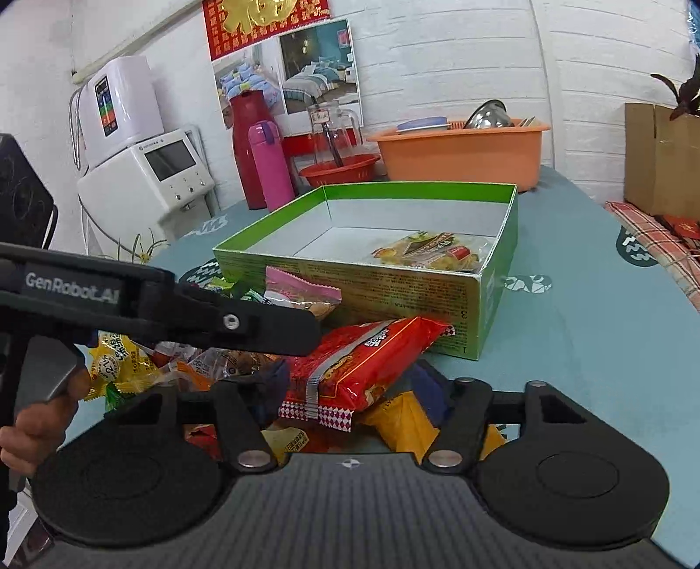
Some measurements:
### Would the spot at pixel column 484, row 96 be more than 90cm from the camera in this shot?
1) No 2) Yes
1

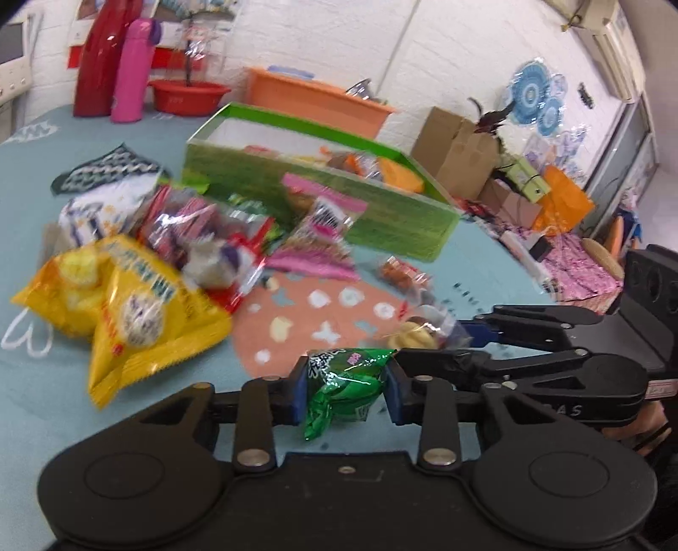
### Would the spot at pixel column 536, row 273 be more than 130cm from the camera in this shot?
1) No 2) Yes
1

